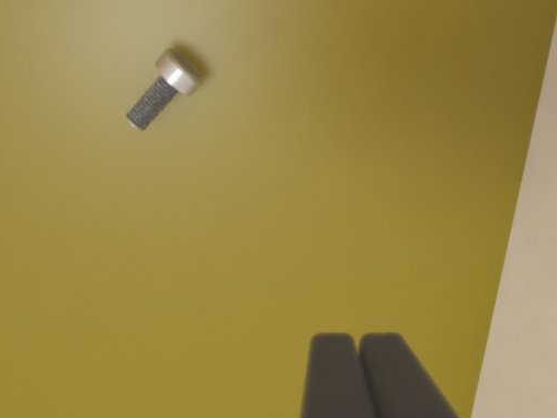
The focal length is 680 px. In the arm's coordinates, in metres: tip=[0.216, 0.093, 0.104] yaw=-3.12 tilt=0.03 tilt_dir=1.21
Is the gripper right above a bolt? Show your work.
Bolt: pixel (166, 88)
Where the gripper would land: (326, 136)
Gap right in the picture ≈ -0.052 m
Gap up in the picture ≈ 0.019 m
Picture right, in the arm's axes = (cos(yaw), sin(yaw)) = (cos(-3.12), sin(-3.12)) = (-1.000, -0.022)
Picture up, in the arm's axes = (-sin(yaw), cos(yaw)) = (0.022, -1.000)
Move = gap right · picture right + gap up · picture up = -0.052 · (-1.000, -0.022) + 0.019 · (0.022, -1.000) = (0.052, -0.018) m
Target = tip + move = (0.216, 0.093) + (0.052, -0.018) = (0.268, 0.075) m
Distance to move = √(0.052² + (-0.018)²) = 0.055 m
Lined up (within 0.02 m)? 0.055 ≥ 0.02, so no
